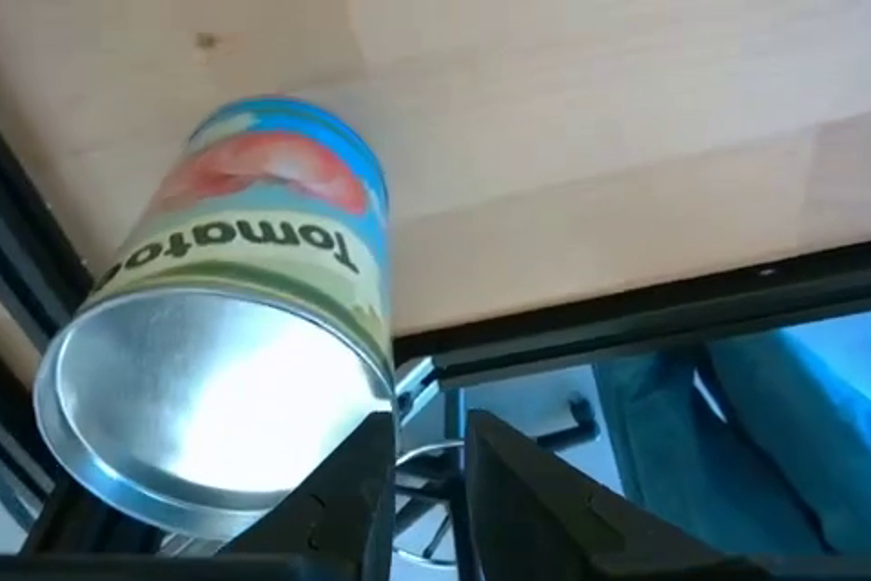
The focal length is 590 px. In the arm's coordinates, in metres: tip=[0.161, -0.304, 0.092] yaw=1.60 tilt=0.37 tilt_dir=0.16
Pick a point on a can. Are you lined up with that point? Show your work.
Can: at (215, 373)
Going straight down, the gripper lands at: (385, 197)
Error right in the picture: about -0.039 m
Error up in the picture: about 0.004 m
Picture right, in the arm's axes = (cos(yaw), sin(yaw)) = (cos(1.60), sin(1.60)) = (-0.029, 1.000)
Picture up, in the arm's axes = (-sin(yaw), cos(yaw)) = (-1.000, -0.029)
Move = error right * picture right + error up * picture up = -0.039 * (-0.029, 1.000) + 0.004 * (-1.000, -0.029) = (-0.003, -0.039) m
Goal = tip + move = (0.161, -0.304) + (-0.003, -0.039) = (0.158, -0.343) m
Length of the move = sqrt((-0.003)^2 + (-0.039)^2) = 0.039 m
Lined up (within 0.02 m)? 0.039 >= 0.02, so no
